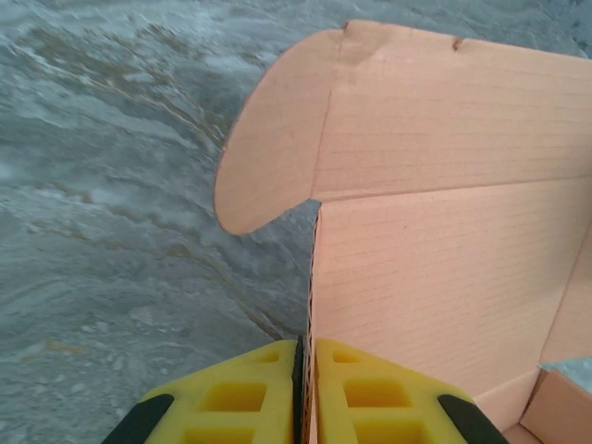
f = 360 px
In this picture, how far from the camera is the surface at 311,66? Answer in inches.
It's roughly 2.8 in from the lens.
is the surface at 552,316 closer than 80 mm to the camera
No
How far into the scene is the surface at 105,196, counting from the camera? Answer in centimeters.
Roughly 17.8 cm from the viewpoint.
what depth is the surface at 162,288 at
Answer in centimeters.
16.8 cm or so.
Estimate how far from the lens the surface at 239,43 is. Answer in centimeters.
It's about 26.2 cm away.
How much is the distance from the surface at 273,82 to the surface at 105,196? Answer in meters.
I'd say 0.144 m.
